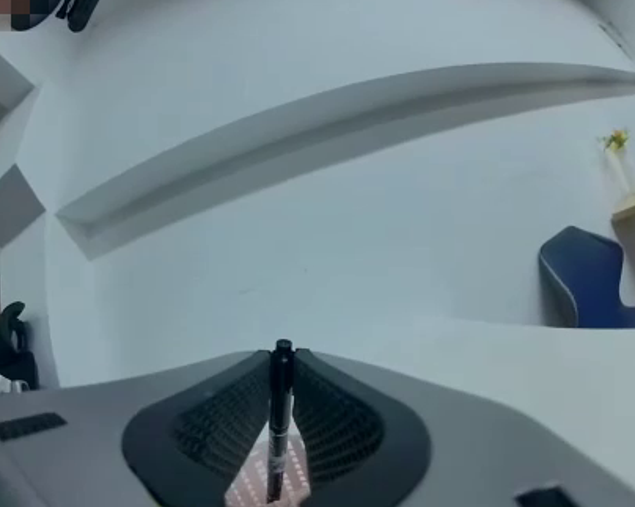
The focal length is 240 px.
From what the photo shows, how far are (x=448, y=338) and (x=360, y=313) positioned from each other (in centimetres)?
23.6

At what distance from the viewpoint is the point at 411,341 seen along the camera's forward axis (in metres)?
0.61

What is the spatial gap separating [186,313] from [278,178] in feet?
1.70

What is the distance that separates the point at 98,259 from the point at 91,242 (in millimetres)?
87

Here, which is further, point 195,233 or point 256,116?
point 195,233

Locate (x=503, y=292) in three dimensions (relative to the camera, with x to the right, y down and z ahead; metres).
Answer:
(0.602, 0.133, 0.676)

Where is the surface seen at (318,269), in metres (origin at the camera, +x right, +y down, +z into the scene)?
(0.003, 0.045, 0.680)

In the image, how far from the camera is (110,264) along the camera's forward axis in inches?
26.21

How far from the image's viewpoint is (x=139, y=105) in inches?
23.78

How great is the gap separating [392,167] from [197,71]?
2.514ft

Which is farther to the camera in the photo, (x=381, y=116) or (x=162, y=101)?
(x=381, y=116)

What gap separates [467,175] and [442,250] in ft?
1.01

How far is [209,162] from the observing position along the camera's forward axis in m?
0.72

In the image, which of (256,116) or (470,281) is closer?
(256,116)

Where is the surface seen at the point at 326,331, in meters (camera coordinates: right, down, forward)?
(0.026, 0.217, 0.645)

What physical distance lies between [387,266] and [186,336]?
0.63 meters

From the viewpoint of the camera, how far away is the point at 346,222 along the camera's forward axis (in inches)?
27.99

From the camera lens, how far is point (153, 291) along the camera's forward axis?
0.65m

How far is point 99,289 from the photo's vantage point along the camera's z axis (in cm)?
64.5

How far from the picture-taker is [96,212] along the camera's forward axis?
65.9 cm

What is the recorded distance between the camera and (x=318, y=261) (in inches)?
26.95
